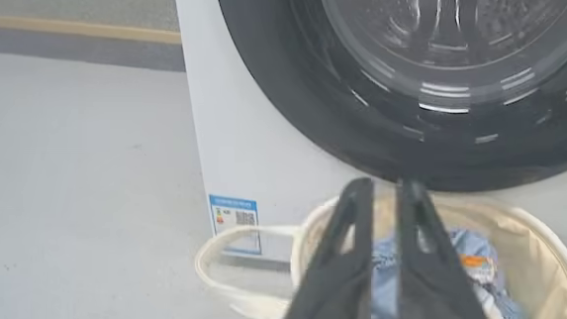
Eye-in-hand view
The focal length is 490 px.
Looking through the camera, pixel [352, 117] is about 543 mm away.
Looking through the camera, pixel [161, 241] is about 870 mm away.
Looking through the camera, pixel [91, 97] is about 1308 mm away.
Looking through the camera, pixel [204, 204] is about 940 mm away.
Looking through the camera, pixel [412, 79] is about 541 mm away.
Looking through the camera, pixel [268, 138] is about 627 mm away.
